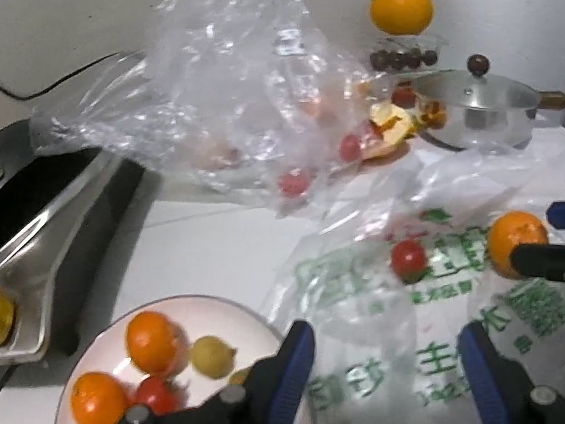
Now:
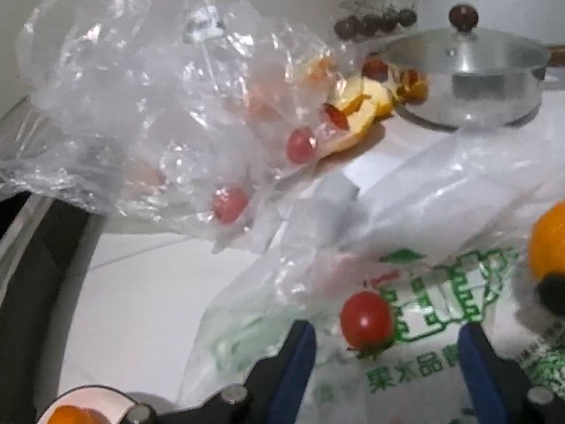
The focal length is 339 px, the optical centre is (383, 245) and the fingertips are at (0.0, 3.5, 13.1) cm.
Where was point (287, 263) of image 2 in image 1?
[357, 214]
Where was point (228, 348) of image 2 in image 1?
[312, 269]
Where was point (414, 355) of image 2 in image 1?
[438, 285]
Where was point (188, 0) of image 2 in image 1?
[277, 20]
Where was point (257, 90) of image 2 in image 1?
[325, 100]
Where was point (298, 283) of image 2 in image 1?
[366, 227]
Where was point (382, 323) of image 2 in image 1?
[420, 260]
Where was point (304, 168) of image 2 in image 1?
[351, 165]
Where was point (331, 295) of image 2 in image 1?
[387, 239]
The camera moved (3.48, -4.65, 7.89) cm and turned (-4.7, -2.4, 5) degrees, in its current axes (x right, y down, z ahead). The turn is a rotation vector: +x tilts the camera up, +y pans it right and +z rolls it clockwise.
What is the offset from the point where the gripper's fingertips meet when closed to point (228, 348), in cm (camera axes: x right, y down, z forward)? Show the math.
Match in image 1: (312, 269)
Lens distortion: too large to triangulate
Estimated depth ≈ 13.6 cm
Right of the camera ≈ -7.0 cm
Down from the camera ≈ 4.7 cm
Offset = (right, down, depth) − fingertips = (-7.0, 4.7, 13.6) − (0.0, 3.5, 13.1) = (-7.0, 1.2, 0.5) cm
Between the fingers? no
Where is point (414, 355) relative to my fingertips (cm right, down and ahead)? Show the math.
Match in image 1: (438, 285)
Lens distortion: small
With the camera's turn undone = (438, 285) rotated by (4.7, 2.4, -5) degrees = (454, 252)
Parallax in y = 252 − 355 = -103 px
Pixels from centre = 252 − 245 = 7 px
Depth = (focal length × move down − pixels from centre × move ahead) ÷ parallax = (339 × (-4.65) − 7 × 7.89) ÷ (-103) = (-1576.35 − 55.23) ÷ (-103) = -1631.58 ÷ (-103) = 15.8 cm
Right of the camera ≈ 1.5 cm
Down from the camera ≈ 5.4 cm
Offset = (right, down, depth) − fingertips = (1.5, 5.4, 15.8) − (0.0, 3.5, 13.1) = (1.5, 1.9, 2.7) cm
Between the fingers? no
